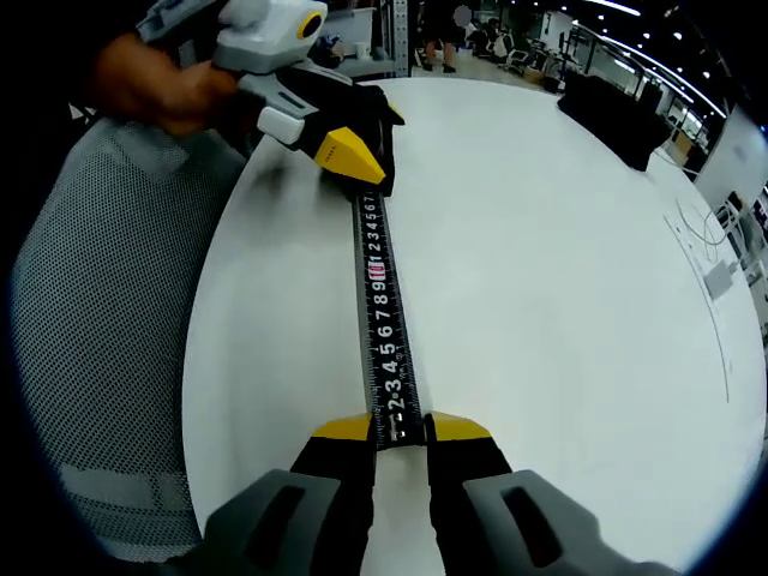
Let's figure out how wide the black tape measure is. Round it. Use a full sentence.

The black tape measure is roughly 1 inch across.

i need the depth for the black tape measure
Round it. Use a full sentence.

Relative to the camera, the black tape measure sits at a depth of 5 inches.

